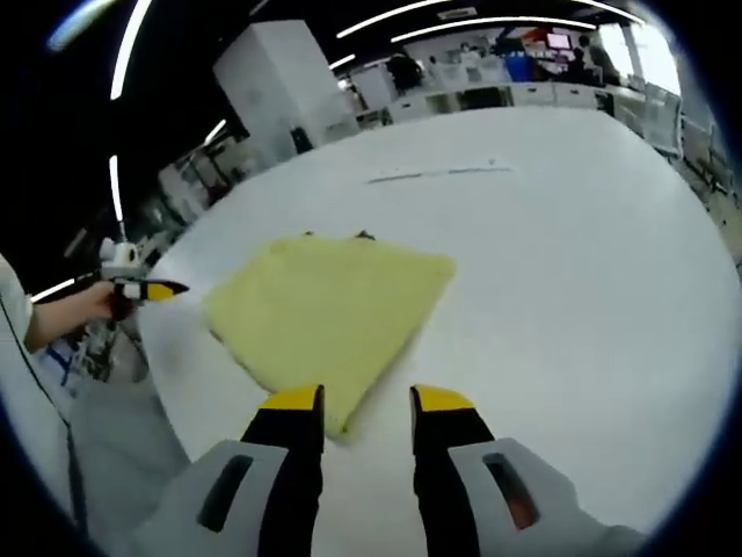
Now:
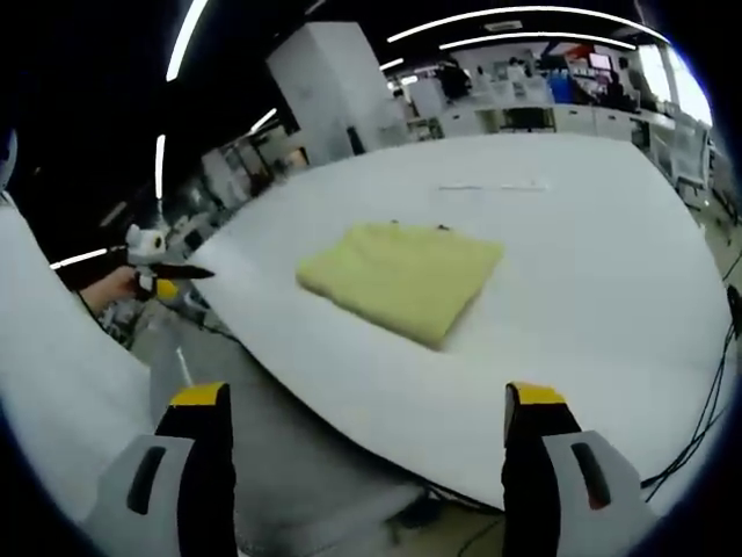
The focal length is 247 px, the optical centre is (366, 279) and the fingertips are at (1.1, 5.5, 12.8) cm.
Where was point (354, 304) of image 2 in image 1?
[242, 360]
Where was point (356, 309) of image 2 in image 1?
[246, 366]
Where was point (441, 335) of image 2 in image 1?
[349, 415]
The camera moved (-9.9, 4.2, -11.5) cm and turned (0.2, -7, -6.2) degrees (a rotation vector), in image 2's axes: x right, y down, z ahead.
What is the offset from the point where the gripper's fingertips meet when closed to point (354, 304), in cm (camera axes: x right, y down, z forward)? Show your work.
Match in image 1: (242, 360)
Lens distortion: too large to triangulate
Estimated depth ≈ 37.7 cm
Right of the camera = (x − centre x) × depth / focal length = (354 − 366) × 37.7 / 247 = -1.8 cm
Down from the camera = (y − centre y) × depth / focal length = (304 − 279) × 37.7 / 247 = 3.8 cm
From the fingertips = (right, down, depth) − fingertips = (-1.8, 3.8, 37.7) − (1.1, 5.5, 12.8) = (-2.9, -1.7, 24.9) cm
Between the fingers? no
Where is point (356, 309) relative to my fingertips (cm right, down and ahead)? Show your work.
Match in image 1: (246, 366)
Lens distortion: too large to triangulate
Estimated depth ≈ 37.2 cm
Right of the camera = (x − centre x) × depth / focal length = (356 − 366) × 37.2 / 247 = -1.5 cm
Down from the camera = (y − centre y) × depth / focal length = (309 − 279) × 37.2 / 247 = 4.5 cm
From the fingertips = (right, down, depth) − fingertips = (-1.5, 4.5, 37.2) − (1.1, 5.5, 12.8) = (-2.6, -1.0, 24.4) cm
Between the fingers? no
